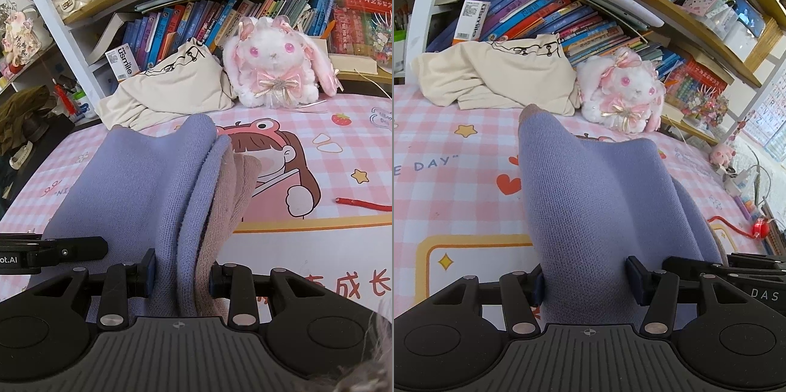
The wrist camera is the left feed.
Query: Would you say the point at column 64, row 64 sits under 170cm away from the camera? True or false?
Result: True.
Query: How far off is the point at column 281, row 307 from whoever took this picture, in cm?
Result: The camera is 6.7cm from the point at column 281, row 307.
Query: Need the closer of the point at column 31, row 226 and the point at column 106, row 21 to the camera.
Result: That's the point at column 31, row 226.
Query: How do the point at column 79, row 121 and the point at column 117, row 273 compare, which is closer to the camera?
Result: The point at column 117, row 273 is closer.
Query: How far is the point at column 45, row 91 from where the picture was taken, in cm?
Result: About 58.3cm.
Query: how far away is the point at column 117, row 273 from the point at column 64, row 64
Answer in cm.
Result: They're about 105.6cm apart.
